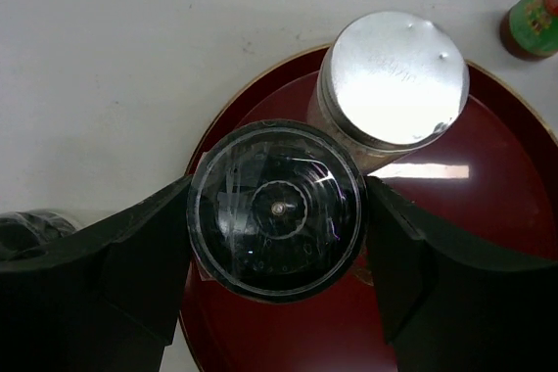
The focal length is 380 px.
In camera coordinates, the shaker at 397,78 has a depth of 0.150 meters.
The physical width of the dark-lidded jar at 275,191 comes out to 0.060 meters.
